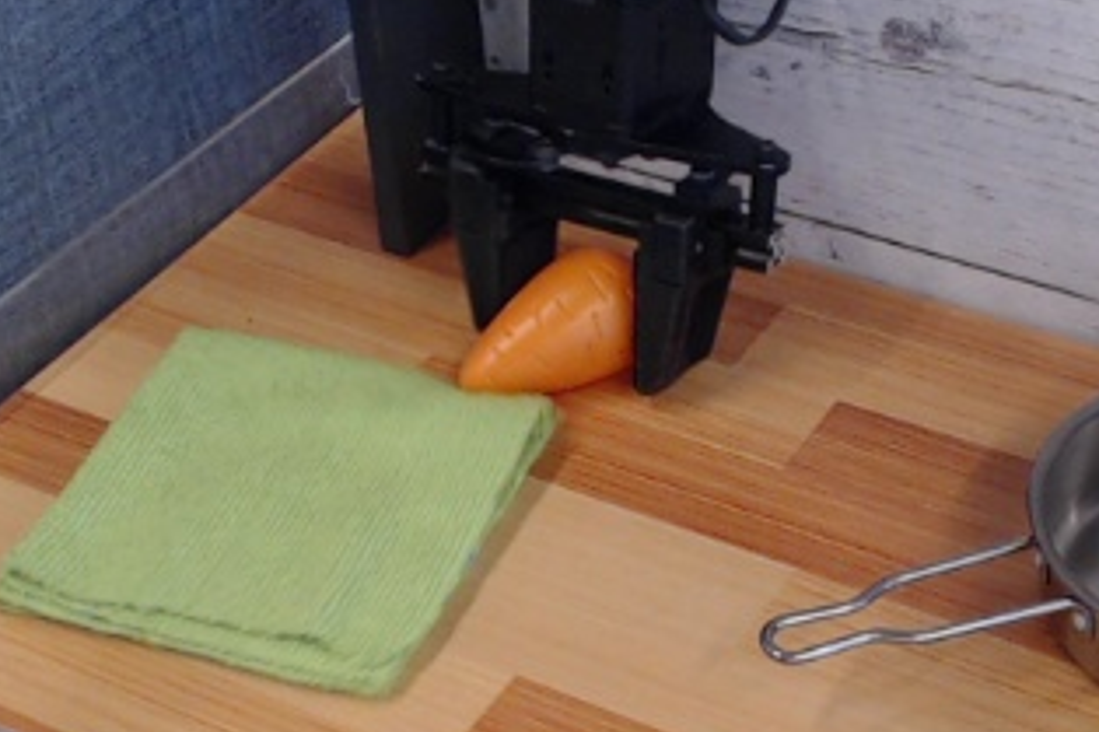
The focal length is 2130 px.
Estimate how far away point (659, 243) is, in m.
0.519
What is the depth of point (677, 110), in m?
0.529
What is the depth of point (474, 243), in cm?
54.6
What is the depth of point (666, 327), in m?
0.531
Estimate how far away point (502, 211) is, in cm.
54.4
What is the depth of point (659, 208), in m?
0.525
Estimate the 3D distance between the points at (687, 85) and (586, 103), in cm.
3.3
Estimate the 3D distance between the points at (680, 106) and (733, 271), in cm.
4.3
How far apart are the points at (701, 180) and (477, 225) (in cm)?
6.2
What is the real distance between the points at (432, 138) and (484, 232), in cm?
3.0
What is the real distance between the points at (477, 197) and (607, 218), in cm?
3.4
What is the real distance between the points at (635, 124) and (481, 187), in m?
0.046
